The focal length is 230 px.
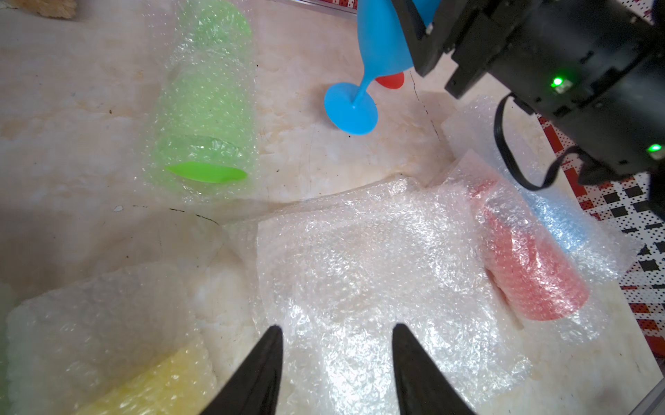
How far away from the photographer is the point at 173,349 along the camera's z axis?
14.1cm

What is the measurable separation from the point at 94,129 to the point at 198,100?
0.132m

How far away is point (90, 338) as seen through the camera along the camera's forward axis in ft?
0.401

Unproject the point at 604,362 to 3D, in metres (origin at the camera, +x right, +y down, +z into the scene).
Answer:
(0.431, 0.237, 0.372)

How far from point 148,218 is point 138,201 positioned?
19 mm

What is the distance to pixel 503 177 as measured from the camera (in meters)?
0.307

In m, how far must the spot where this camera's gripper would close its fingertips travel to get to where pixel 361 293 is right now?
0.143

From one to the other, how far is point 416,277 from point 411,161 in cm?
17.7

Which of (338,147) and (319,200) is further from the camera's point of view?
(338,147)

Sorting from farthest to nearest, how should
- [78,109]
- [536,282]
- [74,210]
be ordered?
1. [536,282]
2. [78,109]
3. [74,210]

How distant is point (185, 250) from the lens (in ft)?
0.737

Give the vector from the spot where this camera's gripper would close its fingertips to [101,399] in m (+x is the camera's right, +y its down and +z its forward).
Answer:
(-0.118, 0.041, 0.022)

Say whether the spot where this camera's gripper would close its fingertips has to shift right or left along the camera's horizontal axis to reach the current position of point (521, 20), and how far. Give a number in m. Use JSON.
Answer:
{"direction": "right", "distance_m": 0.100}

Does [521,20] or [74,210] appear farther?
[74,210]

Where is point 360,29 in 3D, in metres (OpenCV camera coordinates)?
(0.023, -0.155, 0.219)

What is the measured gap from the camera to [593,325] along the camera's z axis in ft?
0.871

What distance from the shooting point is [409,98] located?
413mm

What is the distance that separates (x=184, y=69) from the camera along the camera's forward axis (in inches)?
8.10

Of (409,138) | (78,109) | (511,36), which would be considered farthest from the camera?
(409,138)

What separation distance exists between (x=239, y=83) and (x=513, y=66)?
0.222 m

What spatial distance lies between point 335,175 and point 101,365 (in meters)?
0.251

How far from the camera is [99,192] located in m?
0.216

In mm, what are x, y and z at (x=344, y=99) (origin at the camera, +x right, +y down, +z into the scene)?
(11, -134, 314)

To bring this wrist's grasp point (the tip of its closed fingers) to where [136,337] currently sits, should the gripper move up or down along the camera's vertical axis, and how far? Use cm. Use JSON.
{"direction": "down", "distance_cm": 2.0}

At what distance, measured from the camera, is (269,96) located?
314mm

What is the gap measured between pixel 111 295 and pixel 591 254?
0.501 metres

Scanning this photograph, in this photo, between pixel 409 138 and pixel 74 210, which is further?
pixel 409 138
